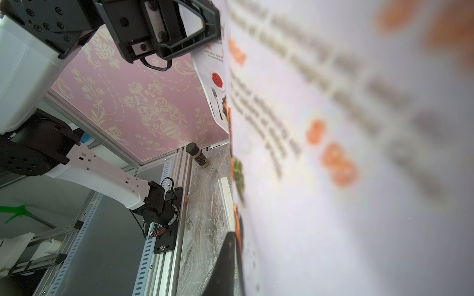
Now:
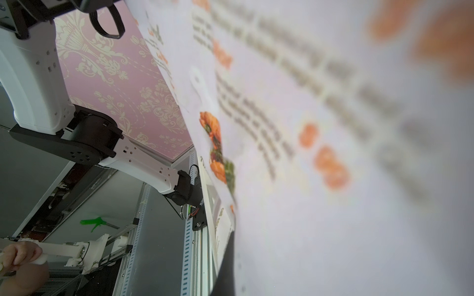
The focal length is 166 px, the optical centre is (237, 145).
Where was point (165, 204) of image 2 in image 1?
[126, 213]
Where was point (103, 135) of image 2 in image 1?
moved
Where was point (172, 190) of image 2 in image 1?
[142, 203]
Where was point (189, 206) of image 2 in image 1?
[153, 223]
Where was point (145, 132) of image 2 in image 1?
[120, 126]
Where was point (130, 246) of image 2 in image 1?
[63, 256]
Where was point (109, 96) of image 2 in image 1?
[89, 79]
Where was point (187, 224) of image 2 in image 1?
[147, 243]
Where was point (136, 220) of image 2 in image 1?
[79, 223]
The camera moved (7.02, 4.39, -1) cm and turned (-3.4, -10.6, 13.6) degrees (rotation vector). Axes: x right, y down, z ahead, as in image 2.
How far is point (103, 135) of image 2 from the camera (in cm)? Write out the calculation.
Match in image 1: it moved, so can't triangulate
Depth ≈ 35.5 cm
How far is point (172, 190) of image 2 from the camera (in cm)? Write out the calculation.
Match in image 1: (142, 203)
Lens distortion: small
Without the rotation = (142, 203) rotated by (3.4, 10.6, -13.6) degrees = (194, 204)
Disparity in x = 194 − 172 = 22 px
Pixels from centre = 194 − 237 = -43 px
Depth = (focal length × move right − pixels from centre × move ahead) ÷ disparity = (166 × 7.02 − (-43) × (-1)) ÷ 22 = (1165.32 − 43) ÷ 22 = 1122.32 ÷ 22 = 51.0 cm
